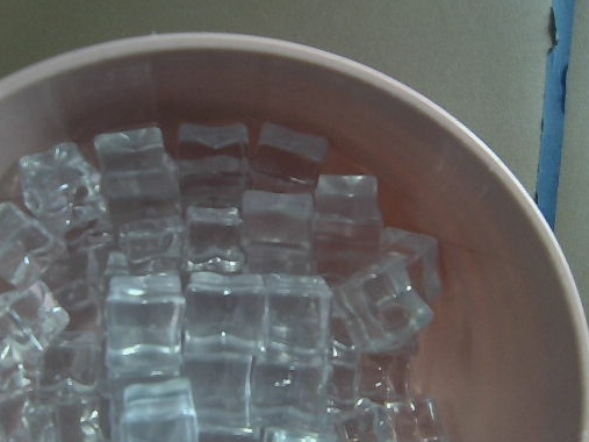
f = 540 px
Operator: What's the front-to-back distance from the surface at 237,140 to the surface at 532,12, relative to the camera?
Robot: Approx. 54 millimetres.
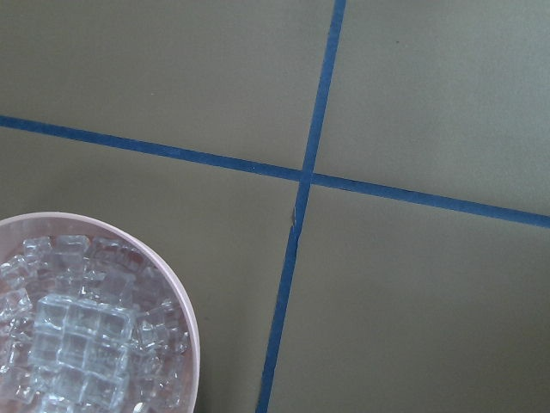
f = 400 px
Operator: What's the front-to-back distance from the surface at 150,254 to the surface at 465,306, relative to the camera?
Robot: Approx. 83 millimetres.
